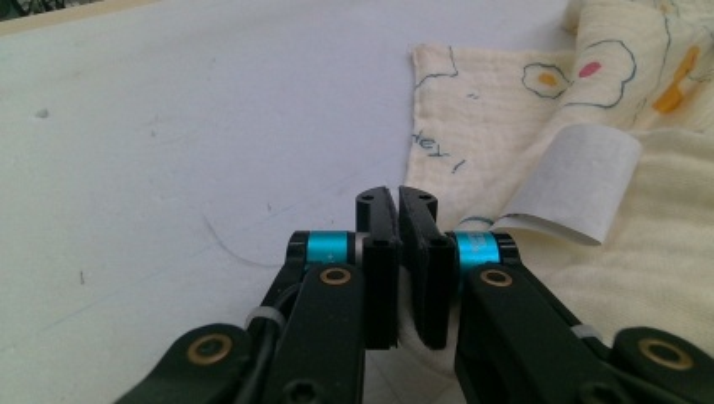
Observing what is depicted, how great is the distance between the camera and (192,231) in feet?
0.442

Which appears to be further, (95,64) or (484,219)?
(95,64)

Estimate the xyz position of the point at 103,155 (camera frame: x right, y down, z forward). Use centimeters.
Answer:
(-11.0, -2.0, 15.8)

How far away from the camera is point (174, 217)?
0.138m

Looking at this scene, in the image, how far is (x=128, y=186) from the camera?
147mm

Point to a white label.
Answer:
[581,180]

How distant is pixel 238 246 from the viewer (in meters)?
0.131

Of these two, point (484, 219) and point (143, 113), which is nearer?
point (484, 219)

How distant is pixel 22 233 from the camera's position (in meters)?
0.133

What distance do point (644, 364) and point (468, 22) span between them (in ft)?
0.776

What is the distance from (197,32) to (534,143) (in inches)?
8.04

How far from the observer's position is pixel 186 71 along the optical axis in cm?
19.8

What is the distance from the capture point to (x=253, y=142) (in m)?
0.165

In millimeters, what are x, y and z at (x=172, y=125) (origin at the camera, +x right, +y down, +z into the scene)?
(-87, -36, 171)

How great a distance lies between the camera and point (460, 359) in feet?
0.254

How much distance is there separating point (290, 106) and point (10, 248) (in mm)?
122

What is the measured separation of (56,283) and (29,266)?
1.4cm

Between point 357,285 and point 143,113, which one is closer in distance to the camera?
point 357,285
